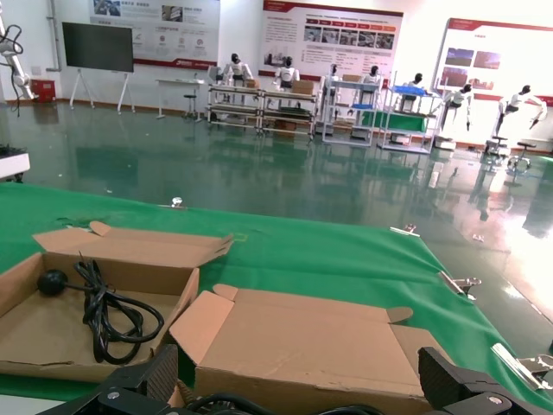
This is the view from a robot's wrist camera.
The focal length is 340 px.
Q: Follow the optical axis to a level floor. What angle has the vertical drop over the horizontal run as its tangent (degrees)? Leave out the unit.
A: 19
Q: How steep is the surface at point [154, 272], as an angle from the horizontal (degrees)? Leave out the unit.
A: 86
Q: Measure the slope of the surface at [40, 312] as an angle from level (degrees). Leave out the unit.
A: 2
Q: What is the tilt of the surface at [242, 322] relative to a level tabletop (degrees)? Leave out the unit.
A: 12
